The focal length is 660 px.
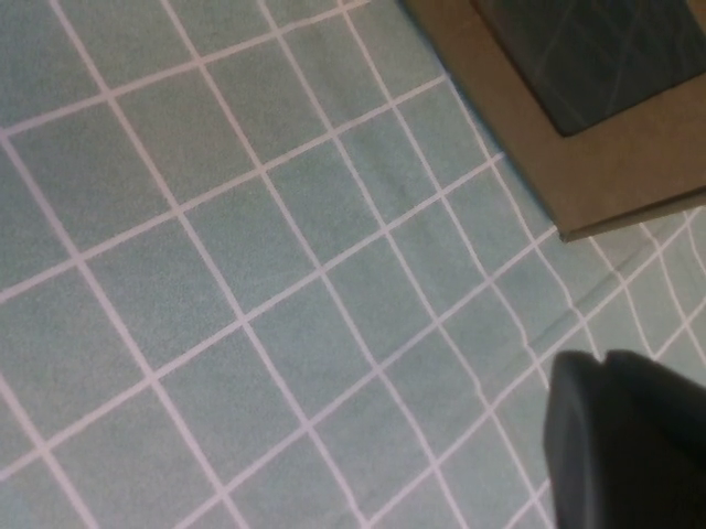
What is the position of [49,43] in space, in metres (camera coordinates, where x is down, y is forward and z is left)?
(-0.079, 0.232, 0.102)

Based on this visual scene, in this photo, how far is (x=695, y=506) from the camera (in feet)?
0.200

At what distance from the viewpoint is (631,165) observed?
0.293m

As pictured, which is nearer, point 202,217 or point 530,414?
point 202,217

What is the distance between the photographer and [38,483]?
0.206 metres

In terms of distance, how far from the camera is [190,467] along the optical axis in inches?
9.03

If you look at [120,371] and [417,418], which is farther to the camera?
[417,418]

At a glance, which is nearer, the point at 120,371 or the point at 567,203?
the point at 120,371

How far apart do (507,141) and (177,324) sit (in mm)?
185

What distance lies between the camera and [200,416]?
23.4 centimetres

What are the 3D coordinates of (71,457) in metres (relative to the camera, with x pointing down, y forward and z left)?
(0.059, 0.212, 0.086)

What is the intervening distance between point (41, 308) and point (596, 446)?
188 mm

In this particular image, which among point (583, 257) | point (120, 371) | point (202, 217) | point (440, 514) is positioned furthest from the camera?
point (583, 257)

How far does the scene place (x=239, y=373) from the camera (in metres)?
0.244

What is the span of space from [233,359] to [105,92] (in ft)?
0.349

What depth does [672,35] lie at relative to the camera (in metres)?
0.248

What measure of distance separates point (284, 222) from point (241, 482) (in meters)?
0.099

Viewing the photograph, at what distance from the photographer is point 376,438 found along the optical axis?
267mm

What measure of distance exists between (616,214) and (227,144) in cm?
18.1

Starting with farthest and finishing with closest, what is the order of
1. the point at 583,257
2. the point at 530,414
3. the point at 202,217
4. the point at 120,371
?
the point at 583,257, the point at 530,414, the point at 202,217, the point at 120,371

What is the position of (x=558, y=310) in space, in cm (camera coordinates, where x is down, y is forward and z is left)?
(1.9, 33.3, -10.6)

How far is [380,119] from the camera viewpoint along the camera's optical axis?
0.980 ft

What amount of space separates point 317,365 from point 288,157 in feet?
0.280
